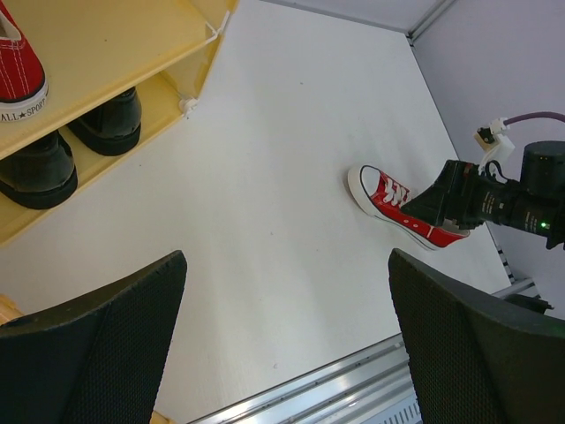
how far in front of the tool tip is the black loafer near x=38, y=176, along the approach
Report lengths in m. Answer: 0.172
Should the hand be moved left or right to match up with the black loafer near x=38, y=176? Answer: left
